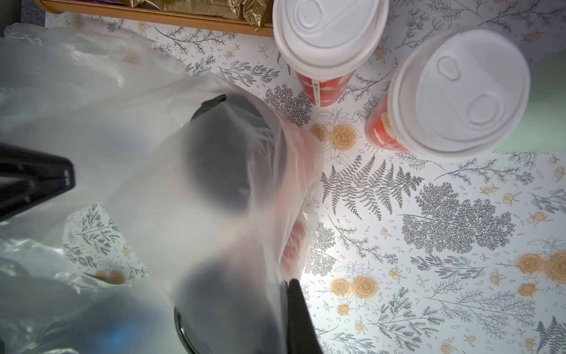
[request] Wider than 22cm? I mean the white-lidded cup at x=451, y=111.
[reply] no
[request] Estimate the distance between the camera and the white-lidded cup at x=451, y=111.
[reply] around 13.8cm
